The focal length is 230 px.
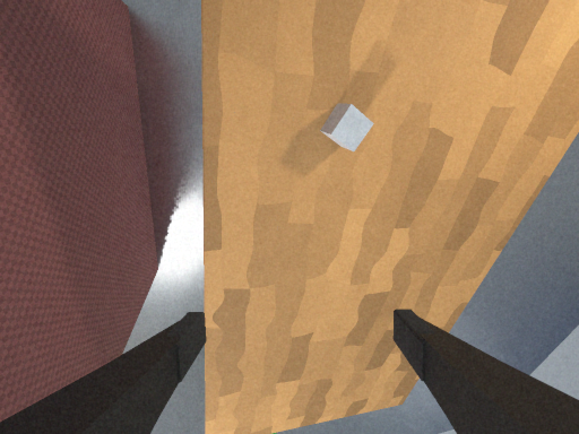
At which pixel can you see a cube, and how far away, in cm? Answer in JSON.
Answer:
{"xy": [346, 126], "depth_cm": 29.0}

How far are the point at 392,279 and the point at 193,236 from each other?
1.06 metres

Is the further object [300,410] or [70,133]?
[300,410]

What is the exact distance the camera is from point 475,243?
1.701 ft

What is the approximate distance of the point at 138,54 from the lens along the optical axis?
86.6cm

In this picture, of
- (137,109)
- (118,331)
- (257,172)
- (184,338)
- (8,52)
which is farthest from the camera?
(137,109)

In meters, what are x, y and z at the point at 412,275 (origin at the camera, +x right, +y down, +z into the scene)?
(0.278, 0.132, 0.518)

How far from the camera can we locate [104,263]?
0.71 meters

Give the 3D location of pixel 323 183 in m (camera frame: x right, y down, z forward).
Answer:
(0.055, -0.053, 0.365)

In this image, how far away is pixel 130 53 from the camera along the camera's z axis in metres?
0.84

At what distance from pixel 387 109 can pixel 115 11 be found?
93.0 cm

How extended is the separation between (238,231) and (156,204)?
3.131ft

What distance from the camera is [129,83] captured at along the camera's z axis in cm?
83.5

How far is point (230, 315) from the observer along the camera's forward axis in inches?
17.60

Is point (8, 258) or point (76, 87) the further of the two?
point (76, 87)

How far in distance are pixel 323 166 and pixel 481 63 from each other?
0.895ft

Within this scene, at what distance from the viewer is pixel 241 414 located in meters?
0.62

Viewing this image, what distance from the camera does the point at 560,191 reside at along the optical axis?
1774 mm
